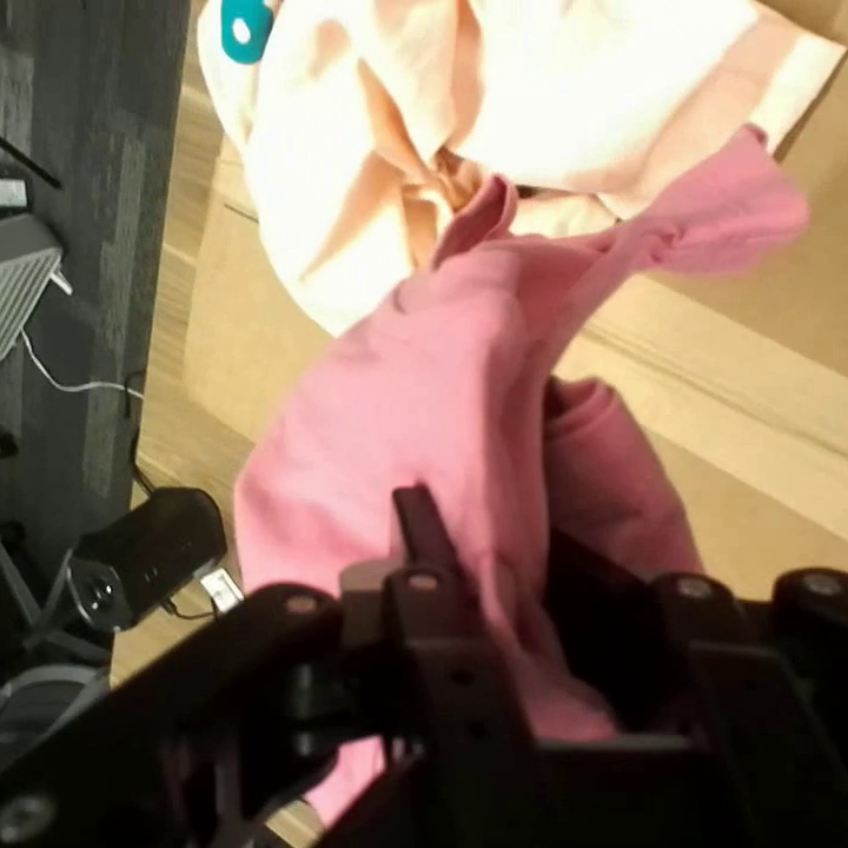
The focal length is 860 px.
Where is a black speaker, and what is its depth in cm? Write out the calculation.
Location: (140, 557)
Edge pixels: (76, 602), (217, 508)
Size in the image = √((217 − 76)² + (602 − 508)²) = 169 px
Real size ≈ 19.7 cm
Distance from the camera = focal length × real size ÷ size in the image = 860 × 19.7 ÷ 169 = 100.2 cm
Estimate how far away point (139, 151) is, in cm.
186.0
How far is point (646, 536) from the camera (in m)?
0.148
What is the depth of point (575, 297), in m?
0.155
